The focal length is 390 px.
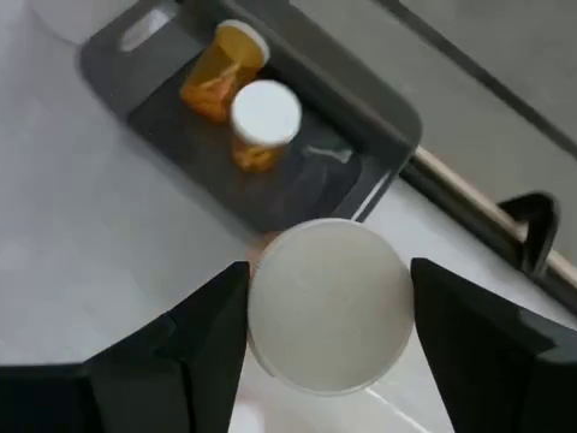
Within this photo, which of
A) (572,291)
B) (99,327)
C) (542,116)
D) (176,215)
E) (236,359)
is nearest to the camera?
(236,359)

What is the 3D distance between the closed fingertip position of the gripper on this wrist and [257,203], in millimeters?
211

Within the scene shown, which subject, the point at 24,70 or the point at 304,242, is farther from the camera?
the point at 24,70

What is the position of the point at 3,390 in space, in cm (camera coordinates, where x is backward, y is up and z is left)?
(-3.6, -1.6, 2.6)

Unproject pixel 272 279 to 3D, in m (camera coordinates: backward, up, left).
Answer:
(-0.100, -0.016, 0.004)

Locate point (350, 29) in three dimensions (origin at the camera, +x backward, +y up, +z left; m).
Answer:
(-1.450, 0.696, -0.231)

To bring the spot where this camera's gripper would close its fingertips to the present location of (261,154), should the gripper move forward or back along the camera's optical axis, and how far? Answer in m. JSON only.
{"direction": "forward", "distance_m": 0.192}

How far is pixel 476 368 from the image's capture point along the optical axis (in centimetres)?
7.4

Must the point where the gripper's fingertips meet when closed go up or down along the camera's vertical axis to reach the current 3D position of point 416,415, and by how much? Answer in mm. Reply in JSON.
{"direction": "down", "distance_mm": 135}

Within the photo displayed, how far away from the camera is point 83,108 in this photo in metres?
0.306

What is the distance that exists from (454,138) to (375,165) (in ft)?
4.079

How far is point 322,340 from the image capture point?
0.101 m

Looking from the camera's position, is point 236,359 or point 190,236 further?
point 190,236

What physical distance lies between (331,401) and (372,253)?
0.738 feet

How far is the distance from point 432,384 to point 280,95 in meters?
0.249

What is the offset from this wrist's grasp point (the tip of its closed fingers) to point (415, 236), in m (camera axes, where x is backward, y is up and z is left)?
(-0.228, 0.001, -0.096)

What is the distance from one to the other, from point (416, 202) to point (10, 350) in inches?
12.67

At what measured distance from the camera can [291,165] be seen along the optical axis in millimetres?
328

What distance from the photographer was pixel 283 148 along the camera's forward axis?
32.6 centimetres

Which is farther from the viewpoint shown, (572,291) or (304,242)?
(572,291)

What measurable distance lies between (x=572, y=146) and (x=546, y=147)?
0.429 ft

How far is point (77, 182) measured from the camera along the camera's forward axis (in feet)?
0.958

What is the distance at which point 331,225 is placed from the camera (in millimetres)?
103

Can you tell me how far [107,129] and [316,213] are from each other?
175mm

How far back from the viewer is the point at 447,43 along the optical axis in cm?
152.2

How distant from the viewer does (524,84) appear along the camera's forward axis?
154.6 centimetres

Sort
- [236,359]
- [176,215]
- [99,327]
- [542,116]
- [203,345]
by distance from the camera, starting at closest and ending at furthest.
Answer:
[203,345] → [236,359] → [99,327] → [176,215] → [542,116]
